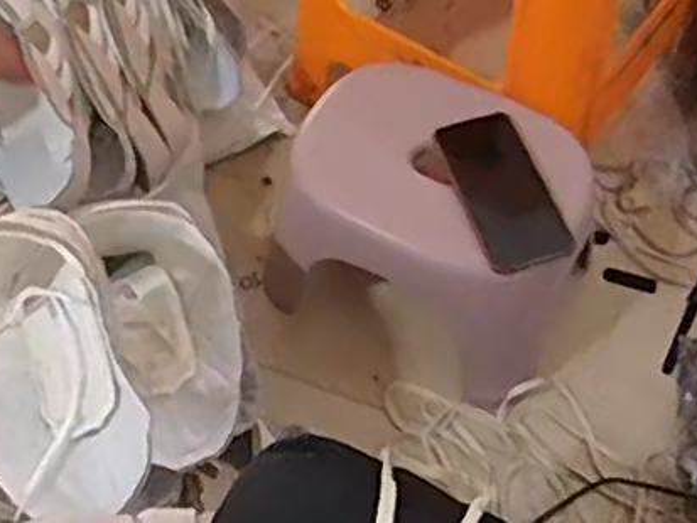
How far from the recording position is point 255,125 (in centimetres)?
110.3

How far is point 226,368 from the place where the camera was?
2.538ft

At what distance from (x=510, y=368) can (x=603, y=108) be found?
31.5 cm

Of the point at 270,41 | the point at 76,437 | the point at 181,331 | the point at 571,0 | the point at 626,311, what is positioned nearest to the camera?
the point at 76,437

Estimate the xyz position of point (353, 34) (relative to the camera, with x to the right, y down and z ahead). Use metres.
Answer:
(0.006, -0.244, 1.023)

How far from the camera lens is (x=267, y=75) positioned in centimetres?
120.4

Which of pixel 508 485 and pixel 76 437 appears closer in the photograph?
pixel 76 437

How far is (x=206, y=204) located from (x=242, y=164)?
6.8 cm

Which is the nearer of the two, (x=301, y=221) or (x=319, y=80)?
(x=301, y=221)

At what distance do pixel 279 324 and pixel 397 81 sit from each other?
0.283 metres

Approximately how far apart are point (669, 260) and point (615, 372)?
0.166 m

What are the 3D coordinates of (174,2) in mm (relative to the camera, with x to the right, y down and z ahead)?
(-182, -271, 998)

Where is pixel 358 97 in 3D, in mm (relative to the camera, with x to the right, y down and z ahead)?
(10, -156, 903)

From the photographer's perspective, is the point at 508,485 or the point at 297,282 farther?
the point at 297,282

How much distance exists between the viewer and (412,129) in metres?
0.894

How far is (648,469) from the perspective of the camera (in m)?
0.901

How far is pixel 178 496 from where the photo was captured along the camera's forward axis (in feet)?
2.448

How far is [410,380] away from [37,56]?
18.36 inches

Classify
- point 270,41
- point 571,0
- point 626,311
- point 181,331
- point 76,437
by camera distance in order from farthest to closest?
1. point 270,41
2. point 626,311
3. point 571,0
4. point 181,331
5. point 76,437

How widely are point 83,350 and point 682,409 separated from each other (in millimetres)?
574

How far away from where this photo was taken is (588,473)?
0.912 meters

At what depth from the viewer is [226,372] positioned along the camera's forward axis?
773 millimetres

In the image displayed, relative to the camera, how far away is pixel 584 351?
976 millimetres
